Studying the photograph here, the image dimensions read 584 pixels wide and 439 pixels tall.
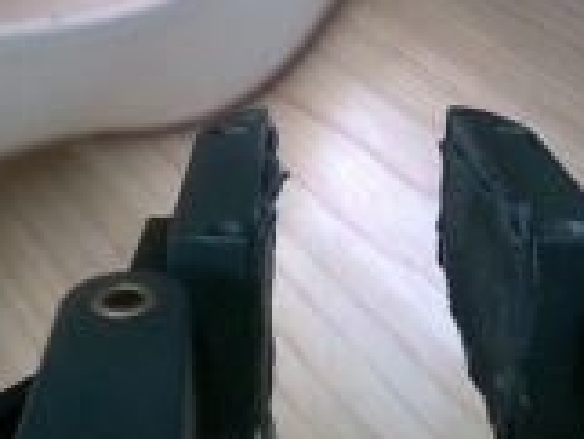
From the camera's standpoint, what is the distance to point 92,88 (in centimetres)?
15.1

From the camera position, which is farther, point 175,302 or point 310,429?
point 310,429

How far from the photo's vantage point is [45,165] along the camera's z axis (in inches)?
7.50

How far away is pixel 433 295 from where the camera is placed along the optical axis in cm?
15.7

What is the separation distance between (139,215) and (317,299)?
46 mm

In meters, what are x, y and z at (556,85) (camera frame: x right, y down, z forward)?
(0.058, -0.029, 0.169)

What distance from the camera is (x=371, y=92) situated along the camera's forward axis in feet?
0.59

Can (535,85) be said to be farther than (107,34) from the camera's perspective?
Yes

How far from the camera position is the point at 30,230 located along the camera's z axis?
0.18m

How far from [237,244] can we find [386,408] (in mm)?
85

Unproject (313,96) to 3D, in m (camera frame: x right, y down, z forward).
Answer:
(0.005, -0.029, 0.182)

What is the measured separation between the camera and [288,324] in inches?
6.34

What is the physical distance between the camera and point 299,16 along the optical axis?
0.17 metres

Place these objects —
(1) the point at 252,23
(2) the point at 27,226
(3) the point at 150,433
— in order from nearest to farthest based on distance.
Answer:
1. (3) the point at 150,433
2. (1) the point at 252,23
3. (2) the point at 27,226

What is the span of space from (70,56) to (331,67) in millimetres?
65

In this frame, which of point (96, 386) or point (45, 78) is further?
point (45, 78)

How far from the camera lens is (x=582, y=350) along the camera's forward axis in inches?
3.00

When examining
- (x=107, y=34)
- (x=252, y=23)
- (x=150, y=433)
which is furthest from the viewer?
(x=252, y=23)

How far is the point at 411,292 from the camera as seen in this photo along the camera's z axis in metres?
0.16

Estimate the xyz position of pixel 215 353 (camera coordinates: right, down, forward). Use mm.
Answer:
(-7, 13, 78)

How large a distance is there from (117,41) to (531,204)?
93mm

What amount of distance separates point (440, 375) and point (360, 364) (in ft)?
0.05
